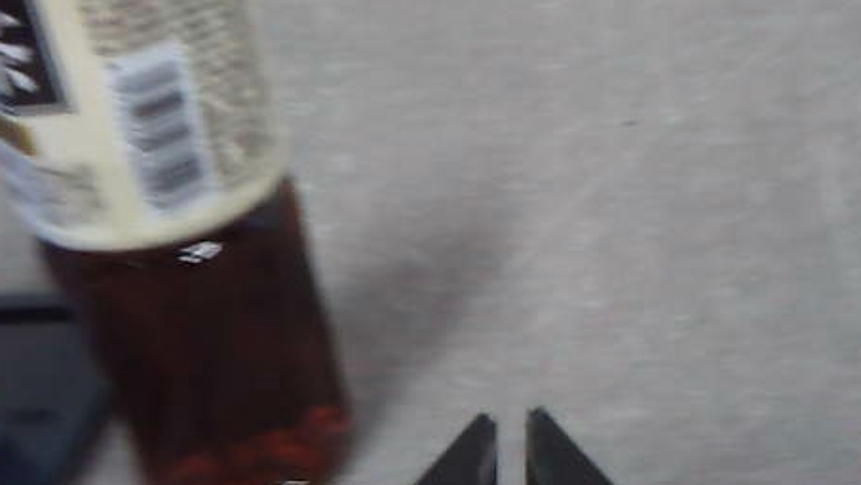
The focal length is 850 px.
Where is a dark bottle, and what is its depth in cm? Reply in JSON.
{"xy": [141, 141], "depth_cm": 18.7}
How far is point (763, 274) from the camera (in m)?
0.34
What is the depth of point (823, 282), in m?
0.33
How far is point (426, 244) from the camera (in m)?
0.37
